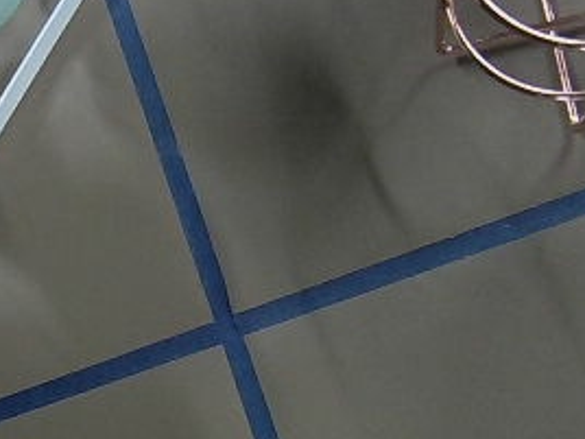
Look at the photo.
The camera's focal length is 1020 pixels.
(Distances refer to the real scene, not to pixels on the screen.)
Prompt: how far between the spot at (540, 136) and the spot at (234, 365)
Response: approximately 154 millimeters

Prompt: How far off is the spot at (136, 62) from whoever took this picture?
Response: approximately 447 millimeters

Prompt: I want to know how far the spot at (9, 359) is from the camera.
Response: approximately 438 millimeters

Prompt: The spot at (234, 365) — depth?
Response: approximately 424 millimeters

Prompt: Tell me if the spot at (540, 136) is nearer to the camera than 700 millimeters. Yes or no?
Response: yes

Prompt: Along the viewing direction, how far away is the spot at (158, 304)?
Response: approximately 432 millimeters

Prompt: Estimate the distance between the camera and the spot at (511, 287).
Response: approximately 414 millimeters

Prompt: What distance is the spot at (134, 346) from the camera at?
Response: approximately 431 millimeters

